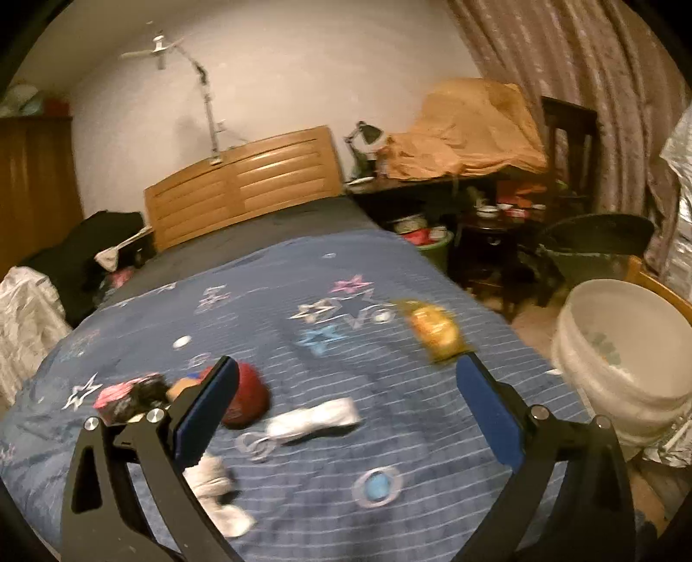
Prompt: which one closer to camera, the spot at pixel (496, 412) or the spot at pixel (428, 289)? Answer in JSON.
Response: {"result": "spot at pixel (496, 412)"}

Prompt: Can you tell if the spot at pixel (197, 435) is closer to the camera than the spot at pixel (392, 111)? Answer in JSON.
Response: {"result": true}

Prompt: 47 cm: is the spot at pixel (272, 451) farther than that from the camera? Answer in JSON.
Response: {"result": false}

